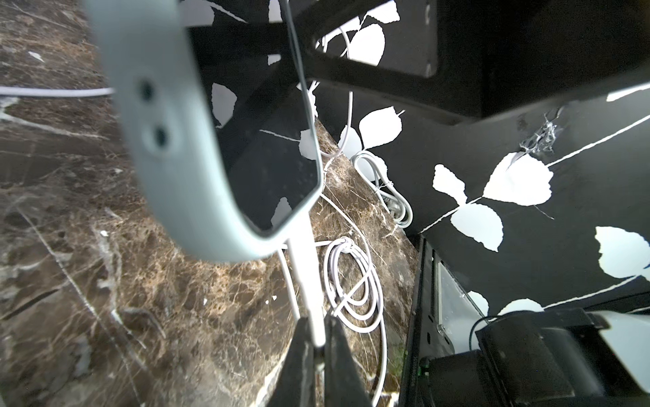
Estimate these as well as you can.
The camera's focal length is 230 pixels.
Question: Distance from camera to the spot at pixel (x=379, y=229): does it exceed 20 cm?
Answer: Yep

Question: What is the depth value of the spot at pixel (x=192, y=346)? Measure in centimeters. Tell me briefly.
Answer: It's 13.4 cm away.

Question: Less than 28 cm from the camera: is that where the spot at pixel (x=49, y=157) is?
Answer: Yep

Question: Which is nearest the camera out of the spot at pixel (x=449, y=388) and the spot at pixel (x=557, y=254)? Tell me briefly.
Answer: The spot at pixel (x=449, y=388) is nearer the lens.

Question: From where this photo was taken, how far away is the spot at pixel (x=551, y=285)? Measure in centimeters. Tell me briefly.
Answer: Estimated at 44.5 cm.

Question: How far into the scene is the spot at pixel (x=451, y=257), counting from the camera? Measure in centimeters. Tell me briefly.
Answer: Looks like 51.2 cm.

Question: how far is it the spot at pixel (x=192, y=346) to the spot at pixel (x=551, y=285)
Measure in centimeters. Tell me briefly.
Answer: I'd say 62.0 cm.

